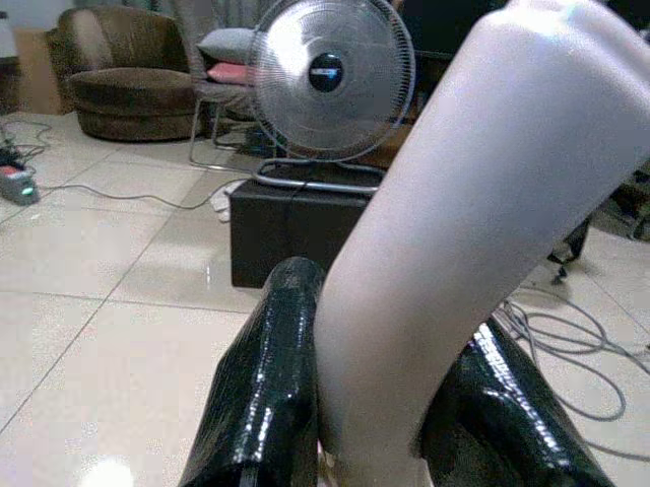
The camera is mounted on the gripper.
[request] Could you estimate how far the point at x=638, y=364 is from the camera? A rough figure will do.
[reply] 40 inches
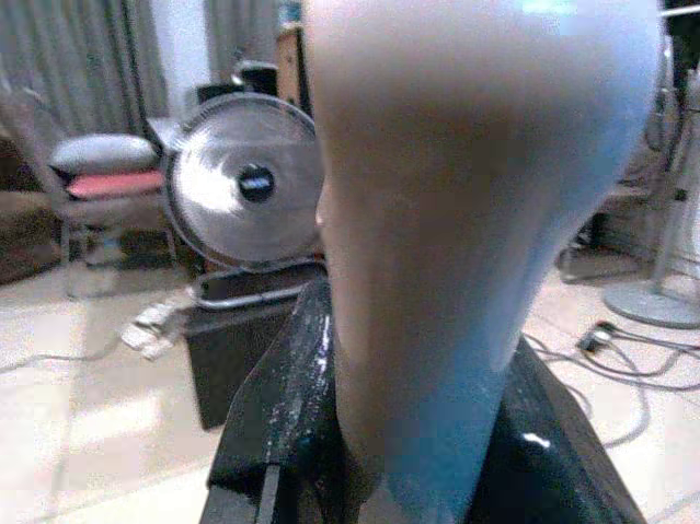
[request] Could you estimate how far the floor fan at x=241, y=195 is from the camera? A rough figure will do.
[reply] 41 inches
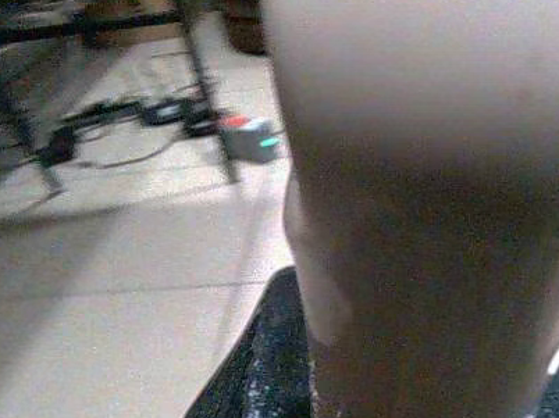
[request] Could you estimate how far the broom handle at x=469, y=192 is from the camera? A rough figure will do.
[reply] 2 inches
